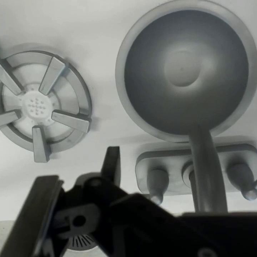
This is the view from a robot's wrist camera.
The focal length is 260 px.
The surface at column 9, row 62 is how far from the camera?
About 34 cm.
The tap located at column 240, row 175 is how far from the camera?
About 30 cm.
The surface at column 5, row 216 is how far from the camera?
About 45 cm.
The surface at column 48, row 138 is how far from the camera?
About 38 cm.
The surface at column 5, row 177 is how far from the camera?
About 42 cm.
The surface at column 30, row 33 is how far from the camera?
About 33 cm.
